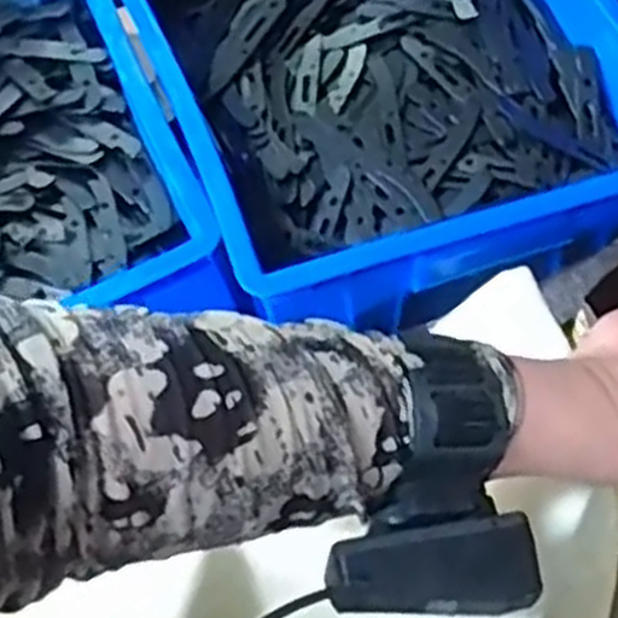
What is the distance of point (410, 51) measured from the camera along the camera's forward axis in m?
0.691

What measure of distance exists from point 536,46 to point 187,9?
281 mm

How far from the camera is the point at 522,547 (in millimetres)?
328

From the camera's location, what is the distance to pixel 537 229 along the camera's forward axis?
0.558m

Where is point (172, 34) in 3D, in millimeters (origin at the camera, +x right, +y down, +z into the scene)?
(-107, -216, 746)

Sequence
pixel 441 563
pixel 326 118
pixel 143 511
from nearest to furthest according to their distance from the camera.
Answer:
pixel 143 511, pixel 441 563, pixel 326 118

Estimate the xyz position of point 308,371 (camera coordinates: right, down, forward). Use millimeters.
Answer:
(0, 20, 308)

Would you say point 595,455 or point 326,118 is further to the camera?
point 326,118

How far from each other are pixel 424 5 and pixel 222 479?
50.6cm

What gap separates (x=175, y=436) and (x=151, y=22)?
1.438ft

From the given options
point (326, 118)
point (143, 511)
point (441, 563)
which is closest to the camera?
point (143, 511)

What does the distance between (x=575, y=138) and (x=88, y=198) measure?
13.78 inches

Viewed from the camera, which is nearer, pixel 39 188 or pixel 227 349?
pixel 227 349

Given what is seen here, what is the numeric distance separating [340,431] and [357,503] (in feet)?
0.115

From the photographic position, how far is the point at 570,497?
0.391 m

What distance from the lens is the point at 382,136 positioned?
65.7cm

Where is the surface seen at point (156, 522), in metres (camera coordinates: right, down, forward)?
(-0.045, 0.063, 0.293)

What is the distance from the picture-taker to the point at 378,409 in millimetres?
316

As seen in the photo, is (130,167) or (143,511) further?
(130,167)

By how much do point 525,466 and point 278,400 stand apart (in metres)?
0.105

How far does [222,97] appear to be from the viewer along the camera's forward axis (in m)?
0.690

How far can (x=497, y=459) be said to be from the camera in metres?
0.333

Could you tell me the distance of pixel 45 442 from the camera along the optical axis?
0.266 m
